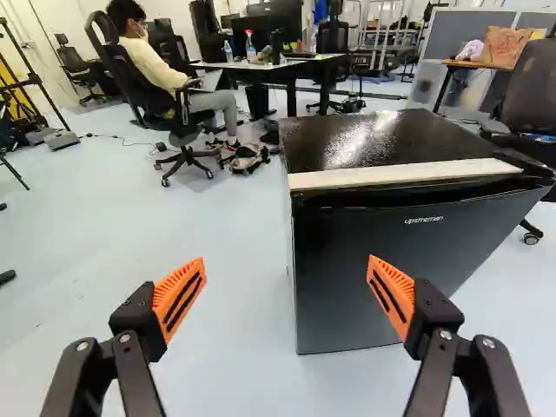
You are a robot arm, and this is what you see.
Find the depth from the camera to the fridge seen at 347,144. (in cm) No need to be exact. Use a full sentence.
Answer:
The fridge seen at 347,144 appears at a camera distance of 47 cm.
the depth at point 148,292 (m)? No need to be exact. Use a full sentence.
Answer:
From where the picture was taken, point 148,292 is about 0.13 m away.
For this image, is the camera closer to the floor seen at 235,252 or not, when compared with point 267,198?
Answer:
yes
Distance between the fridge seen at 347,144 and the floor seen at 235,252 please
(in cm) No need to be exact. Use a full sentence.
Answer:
The fridge seen at 347,144 and the floor seen at 235,252 sit about 100 cm from each other.
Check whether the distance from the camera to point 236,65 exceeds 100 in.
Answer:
no
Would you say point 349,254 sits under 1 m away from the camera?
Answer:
yes
